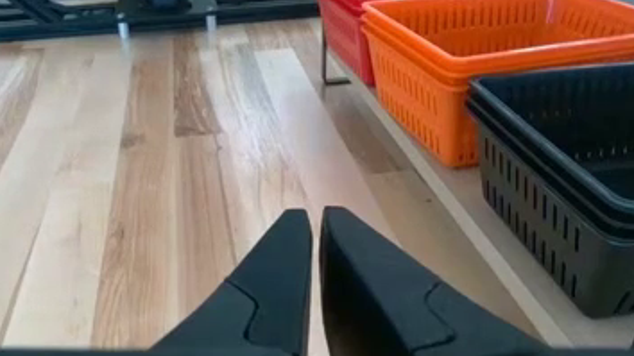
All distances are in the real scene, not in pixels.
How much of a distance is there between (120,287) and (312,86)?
12.63 inches

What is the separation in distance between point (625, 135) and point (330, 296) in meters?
0.303

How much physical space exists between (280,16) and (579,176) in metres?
0.616

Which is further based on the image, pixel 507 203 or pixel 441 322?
pixel 507 203

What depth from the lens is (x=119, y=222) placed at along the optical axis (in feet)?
1.262

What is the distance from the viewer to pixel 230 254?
1.178ft

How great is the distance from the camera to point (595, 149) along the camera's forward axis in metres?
0.339

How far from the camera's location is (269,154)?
0.468m

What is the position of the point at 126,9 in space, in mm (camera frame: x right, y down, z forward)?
(-257, -226, 741)

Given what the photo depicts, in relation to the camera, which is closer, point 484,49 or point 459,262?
point 459,262

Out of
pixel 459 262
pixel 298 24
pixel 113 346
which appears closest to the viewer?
pixel 113 346

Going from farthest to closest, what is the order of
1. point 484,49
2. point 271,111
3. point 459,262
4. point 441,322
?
1. point 271,111
2. point 484,49
3. point 459,262
4. point 441,322

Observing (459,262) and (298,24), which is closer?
(459,262)

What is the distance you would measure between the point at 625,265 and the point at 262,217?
218 millimetres

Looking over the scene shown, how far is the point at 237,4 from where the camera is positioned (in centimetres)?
80.7

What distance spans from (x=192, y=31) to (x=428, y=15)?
0.415m

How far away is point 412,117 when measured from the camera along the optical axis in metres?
0.384

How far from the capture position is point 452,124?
0.334 metres

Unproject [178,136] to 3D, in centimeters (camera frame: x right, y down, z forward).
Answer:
(-12.2, -3.6, 49.3)

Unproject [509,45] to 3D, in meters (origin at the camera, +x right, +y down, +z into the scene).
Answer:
(0.148, -0.103, 0.457)

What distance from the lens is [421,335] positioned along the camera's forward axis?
0.208ft

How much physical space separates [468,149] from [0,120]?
421 mm

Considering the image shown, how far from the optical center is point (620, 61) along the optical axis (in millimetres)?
345
